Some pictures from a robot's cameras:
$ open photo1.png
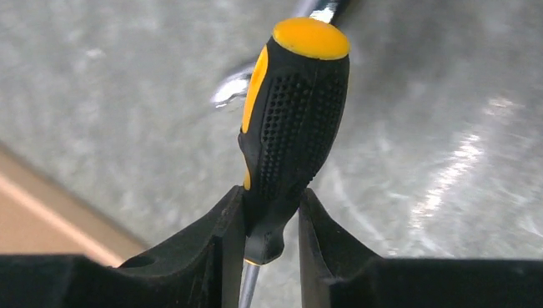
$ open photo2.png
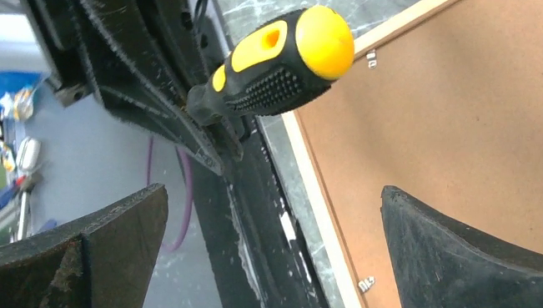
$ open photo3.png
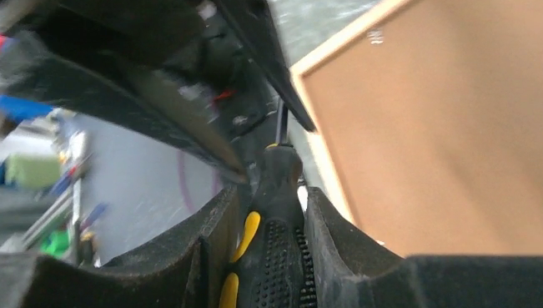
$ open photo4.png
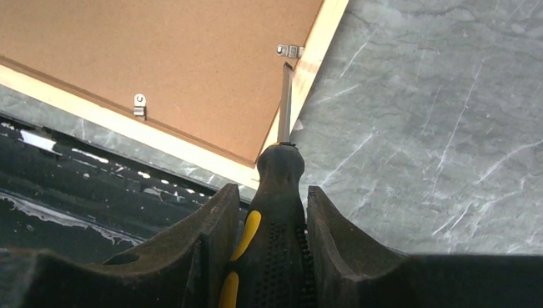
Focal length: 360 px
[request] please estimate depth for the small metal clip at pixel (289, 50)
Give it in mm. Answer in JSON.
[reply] {"estimate_mm": 259}
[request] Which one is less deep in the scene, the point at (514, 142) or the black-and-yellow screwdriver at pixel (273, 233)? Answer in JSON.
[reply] {"estimate": "black-and-yellow screwdriver at pixel (273, 233)"}
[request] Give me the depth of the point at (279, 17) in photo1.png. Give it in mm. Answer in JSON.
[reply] {"estimate_mm": 157}
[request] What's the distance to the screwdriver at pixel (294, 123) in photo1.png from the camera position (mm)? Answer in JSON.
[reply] {"estimate_mm": 103}
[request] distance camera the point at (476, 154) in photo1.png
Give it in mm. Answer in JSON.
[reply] {"estimate_mm": 152}
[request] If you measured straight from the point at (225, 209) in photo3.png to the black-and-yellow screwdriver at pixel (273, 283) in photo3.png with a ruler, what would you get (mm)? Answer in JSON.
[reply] {"estimate_mm": 26}
